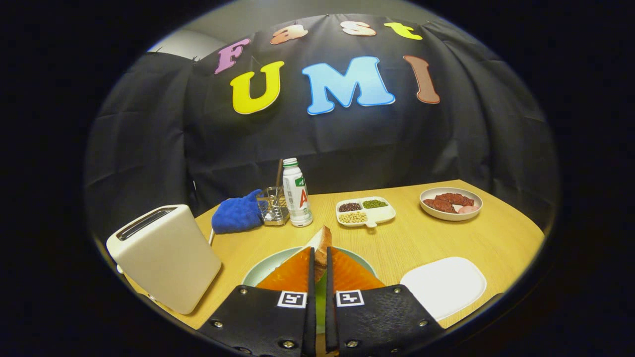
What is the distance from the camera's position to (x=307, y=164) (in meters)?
0.656

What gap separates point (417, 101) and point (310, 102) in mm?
450

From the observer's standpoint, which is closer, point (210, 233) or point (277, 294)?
point (277, 294)

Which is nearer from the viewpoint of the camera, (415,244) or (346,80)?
(415,244)

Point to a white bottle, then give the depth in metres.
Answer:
[296, 193], 0.409 metres

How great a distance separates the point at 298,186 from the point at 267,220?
6.25 inches

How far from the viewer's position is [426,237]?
284 millimetres

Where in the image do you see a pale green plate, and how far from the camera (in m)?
(262, 270), 0.222 m

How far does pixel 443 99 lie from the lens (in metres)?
0.468

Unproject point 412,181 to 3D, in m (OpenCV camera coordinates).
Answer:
(0.383, -0.015, 0.613)

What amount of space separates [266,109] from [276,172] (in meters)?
0.330

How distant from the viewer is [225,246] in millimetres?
338

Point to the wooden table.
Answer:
(426, 238)

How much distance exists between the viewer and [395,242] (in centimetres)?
29.7

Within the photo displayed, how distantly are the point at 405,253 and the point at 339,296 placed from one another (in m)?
0.257

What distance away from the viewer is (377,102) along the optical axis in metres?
0.532

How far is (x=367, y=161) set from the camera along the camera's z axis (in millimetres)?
616

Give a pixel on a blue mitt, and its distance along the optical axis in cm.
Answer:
[237, 217], 40.8 cm

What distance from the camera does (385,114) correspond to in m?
0.546

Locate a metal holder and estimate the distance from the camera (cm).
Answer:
(273, 206), 44.3 cm

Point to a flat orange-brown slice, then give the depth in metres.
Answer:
(292, 275), 0.094 metres

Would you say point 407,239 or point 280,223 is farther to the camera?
point 280,223

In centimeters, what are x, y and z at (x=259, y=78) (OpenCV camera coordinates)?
(-30.8, -59.7, 58.0)
